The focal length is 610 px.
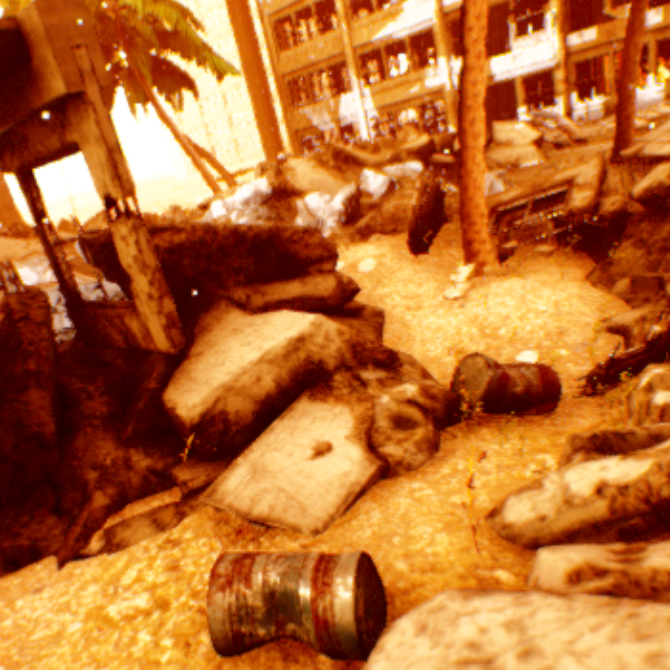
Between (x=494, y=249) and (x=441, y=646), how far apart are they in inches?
375

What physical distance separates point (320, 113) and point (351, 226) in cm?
2194

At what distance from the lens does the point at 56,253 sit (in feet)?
21.6

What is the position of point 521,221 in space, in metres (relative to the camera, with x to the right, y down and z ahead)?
(3.09, -1.86, 11.11)

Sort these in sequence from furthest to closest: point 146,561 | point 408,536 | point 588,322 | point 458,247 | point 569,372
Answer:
point 458,247
point 588,322
point 569,372
point 146,561
point 408,536

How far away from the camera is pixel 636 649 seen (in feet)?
6.85

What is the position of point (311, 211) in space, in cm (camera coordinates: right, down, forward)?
(-71, -309, 1615)

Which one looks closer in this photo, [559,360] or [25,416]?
[25,416]

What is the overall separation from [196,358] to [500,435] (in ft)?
9.86

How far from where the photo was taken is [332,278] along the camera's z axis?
8.44 meters

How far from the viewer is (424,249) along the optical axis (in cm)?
1135

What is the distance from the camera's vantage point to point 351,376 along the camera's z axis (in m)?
5.81

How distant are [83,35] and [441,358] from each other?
525cm

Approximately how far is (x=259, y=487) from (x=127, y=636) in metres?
1.42

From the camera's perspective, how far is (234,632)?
9.78 ft

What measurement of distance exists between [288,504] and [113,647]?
151cm

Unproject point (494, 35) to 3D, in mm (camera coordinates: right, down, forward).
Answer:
(7710, -14763, 33440)

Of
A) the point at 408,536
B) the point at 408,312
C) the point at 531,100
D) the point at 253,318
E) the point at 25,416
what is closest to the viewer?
the point at 408,536

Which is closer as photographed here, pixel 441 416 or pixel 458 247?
pixel 441 416

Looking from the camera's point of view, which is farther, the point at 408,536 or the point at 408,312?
the point at 408,312

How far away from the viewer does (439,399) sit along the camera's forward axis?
233 inches

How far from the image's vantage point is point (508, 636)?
92.2 inches

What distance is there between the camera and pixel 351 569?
293 cm
